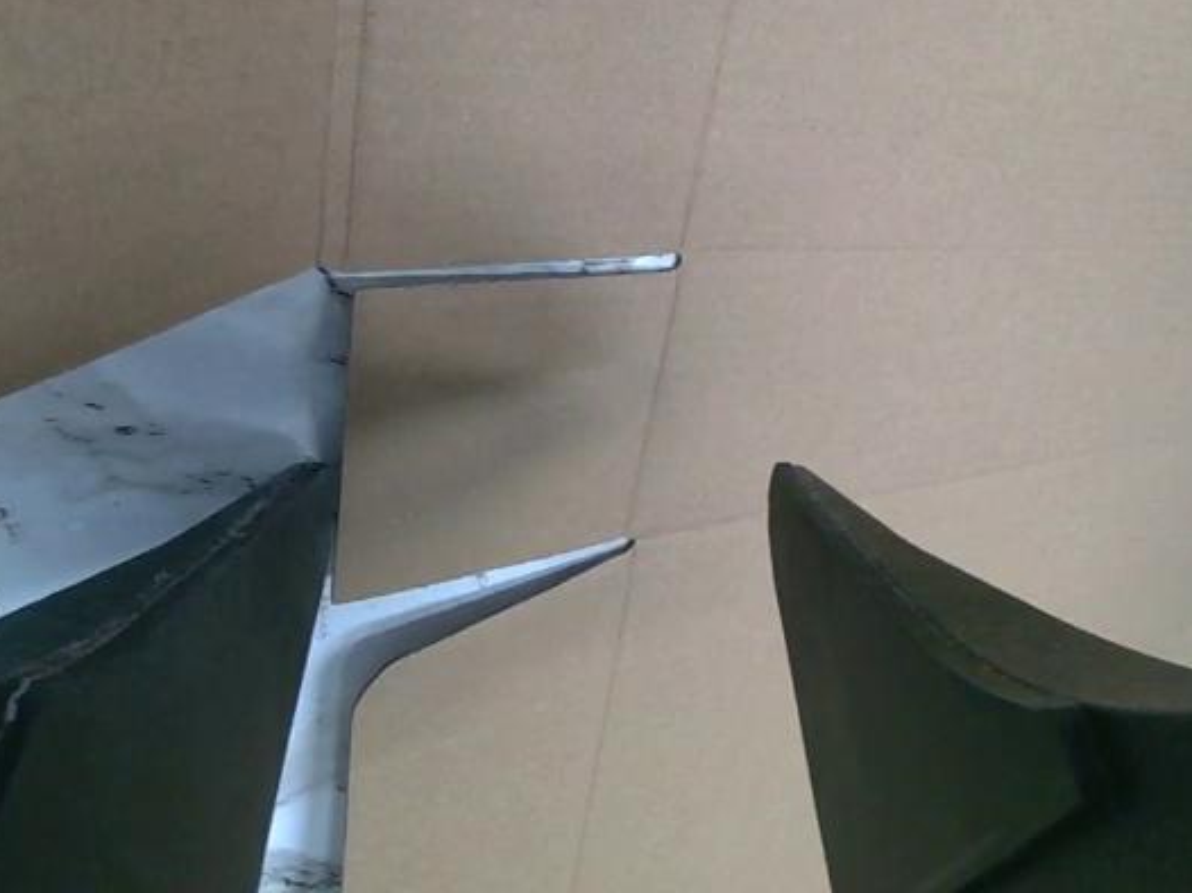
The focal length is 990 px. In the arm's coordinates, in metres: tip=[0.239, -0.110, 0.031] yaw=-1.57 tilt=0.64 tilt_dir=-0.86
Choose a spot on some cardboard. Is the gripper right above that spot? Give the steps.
Cardboard: at (1020, 82)
Spot straight below the gripper: (493, 428)
Offset right in the image ≈ 0.113 m
Offset up in the image ≈ 0.046 m
Image right, in the arm's axes = (cos(yaw), sin(yaw)) = (cos(-1.57), sin(-1.57)) = (0.001, -1.000)
Image up, in the arm's axes = (-sin(yaw), cos(yaw)) = (1.000, 0.001)
Move = offset right × image right + offset up × image up = 0.113 × (0.001, -1.000) + 0.046 × (1.000, 0.001) = (0.046, -0.113) m
Goal = tip + move = (0.239, -0.110) + (0.046, -0.113) = (0.285, -0.223) m
Distance to move = √(0.046² + (-0.113)²) = 0.122 m
Lined up (within 0.02 m)? 0.122 ≥ 0.02, so no
